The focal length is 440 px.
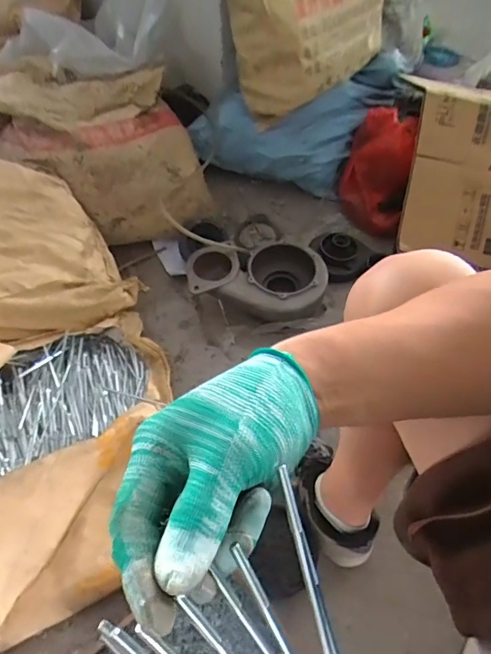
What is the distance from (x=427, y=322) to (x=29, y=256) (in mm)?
742

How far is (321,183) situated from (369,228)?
18.5 centimetres

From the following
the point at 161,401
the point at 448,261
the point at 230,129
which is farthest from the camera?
the point at 230,129

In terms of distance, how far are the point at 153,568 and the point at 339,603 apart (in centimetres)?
58.8

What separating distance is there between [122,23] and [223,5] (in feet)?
0.75

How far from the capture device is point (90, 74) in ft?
3.30

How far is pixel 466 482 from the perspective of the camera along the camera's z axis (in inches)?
14.97

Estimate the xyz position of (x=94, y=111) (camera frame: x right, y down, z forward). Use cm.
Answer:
(-31.3, -44.7, 91.1)

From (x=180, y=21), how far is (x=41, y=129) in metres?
0.44

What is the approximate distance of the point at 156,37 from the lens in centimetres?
104.2

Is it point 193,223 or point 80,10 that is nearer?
point 193,223

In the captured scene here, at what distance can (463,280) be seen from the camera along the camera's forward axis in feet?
1.07

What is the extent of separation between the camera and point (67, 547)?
0.67 m

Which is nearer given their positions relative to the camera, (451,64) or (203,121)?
(203,121)

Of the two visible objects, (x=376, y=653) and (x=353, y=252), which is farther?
(x=353, y=252)

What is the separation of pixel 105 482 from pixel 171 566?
1.864ft

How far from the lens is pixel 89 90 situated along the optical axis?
906 mm

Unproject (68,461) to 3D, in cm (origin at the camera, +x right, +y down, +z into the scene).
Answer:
(-27.1, 20.5, 67.1)

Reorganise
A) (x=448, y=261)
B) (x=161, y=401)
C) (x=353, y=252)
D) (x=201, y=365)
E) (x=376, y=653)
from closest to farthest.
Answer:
(x=448, y=261) → (x=376, y=653) → (x=161, y=401) → (x=201, y=365) → (x=353, y=252)

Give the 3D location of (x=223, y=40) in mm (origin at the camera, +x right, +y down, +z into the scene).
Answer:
(-50, -662, 1015)

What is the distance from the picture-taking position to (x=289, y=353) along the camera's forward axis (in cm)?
26.8

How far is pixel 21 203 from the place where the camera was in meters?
0.81

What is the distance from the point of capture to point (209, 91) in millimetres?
1182
